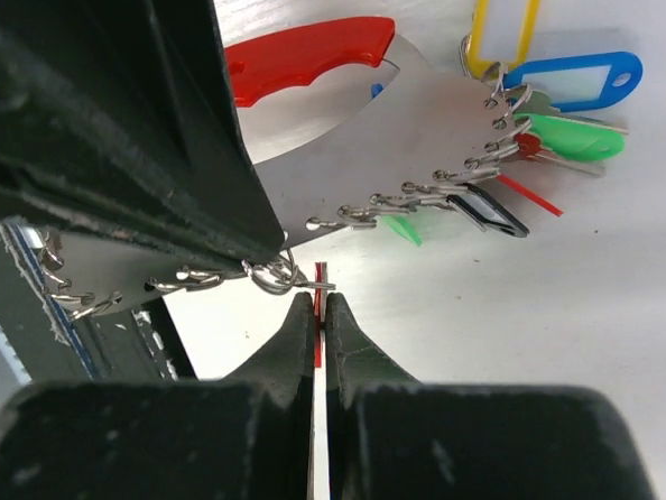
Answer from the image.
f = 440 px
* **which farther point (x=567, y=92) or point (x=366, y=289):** Point (x=366, y=289).
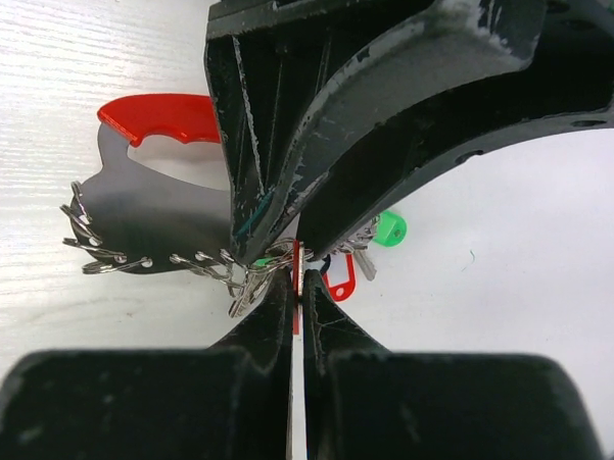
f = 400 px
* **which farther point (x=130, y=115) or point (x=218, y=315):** Point (x=218, y=315).
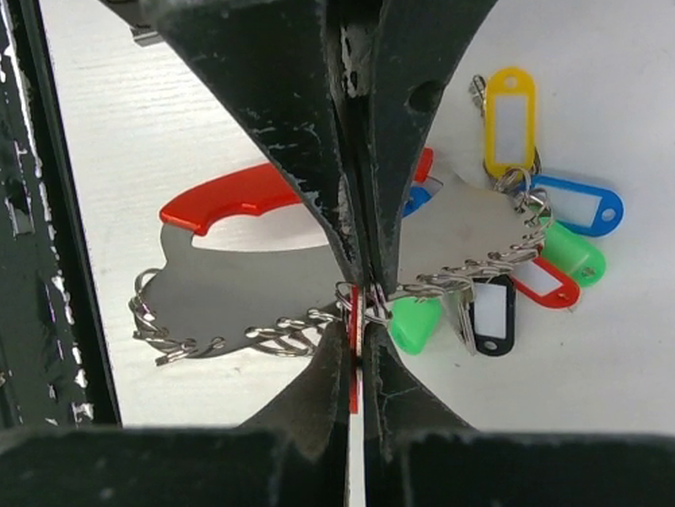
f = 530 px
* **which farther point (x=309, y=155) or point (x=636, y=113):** Point (x=636, y=113).
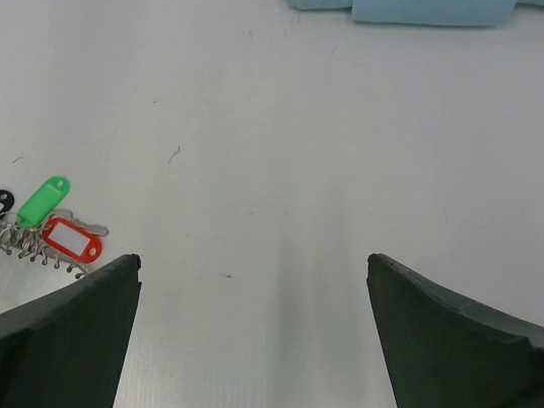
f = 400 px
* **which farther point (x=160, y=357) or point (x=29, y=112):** Point (x=29, y=112).
